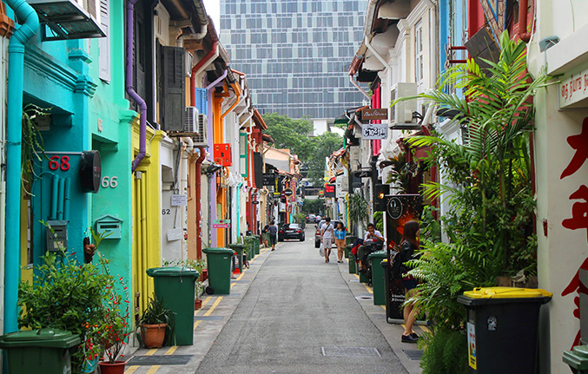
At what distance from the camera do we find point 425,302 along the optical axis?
739cm

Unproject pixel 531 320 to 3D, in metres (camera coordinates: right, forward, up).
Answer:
(2.12, 6.57, -1.20)

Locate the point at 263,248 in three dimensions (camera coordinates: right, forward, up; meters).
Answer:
(-1.75, 41.89, -3.55)

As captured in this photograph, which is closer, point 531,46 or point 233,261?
point 531,46

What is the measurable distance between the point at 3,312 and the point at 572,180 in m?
5.13

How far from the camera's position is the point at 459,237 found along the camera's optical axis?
749 centimetres

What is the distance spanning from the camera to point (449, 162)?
7.71 m

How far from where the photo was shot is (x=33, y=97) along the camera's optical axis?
7.26 metres

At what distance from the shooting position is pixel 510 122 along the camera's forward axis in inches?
278

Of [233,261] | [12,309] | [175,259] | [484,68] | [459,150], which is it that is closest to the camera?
[12,309]

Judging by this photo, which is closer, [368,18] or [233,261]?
[368,18]

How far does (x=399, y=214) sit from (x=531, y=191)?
5.97 metres

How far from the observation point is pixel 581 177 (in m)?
6.58

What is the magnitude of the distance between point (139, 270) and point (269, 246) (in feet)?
100

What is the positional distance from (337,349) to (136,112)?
4759 millimetres

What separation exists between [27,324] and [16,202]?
4.11 ft

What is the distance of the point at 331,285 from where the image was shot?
67.4 ft

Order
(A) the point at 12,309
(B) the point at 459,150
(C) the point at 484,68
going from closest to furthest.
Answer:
1. (A) the point at 12,309
2. (B) the point at 459,150
3. (C) the point at 484,68

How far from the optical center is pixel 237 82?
25.5 metres

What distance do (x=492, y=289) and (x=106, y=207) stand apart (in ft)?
20.0

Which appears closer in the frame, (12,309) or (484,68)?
(12,309)

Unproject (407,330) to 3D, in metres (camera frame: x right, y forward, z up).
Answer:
(1.76, 11.30, -2.21)

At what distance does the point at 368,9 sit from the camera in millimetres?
16802
